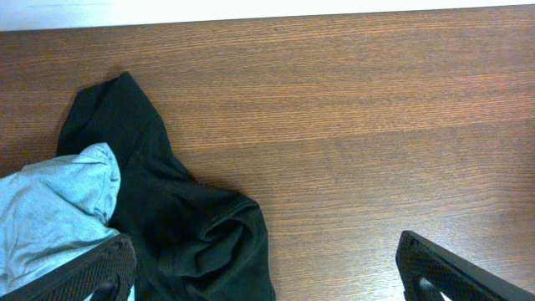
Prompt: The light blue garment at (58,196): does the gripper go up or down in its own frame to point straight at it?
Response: Down.

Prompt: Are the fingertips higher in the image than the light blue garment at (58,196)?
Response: No.

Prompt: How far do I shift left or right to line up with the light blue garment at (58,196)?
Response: 18.7 cm to the left.

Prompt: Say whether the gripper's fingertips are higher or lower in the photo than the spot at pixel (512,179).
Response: Lower.

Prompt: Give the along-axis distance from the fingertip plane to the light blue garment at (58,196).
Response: ~12.7 cm.

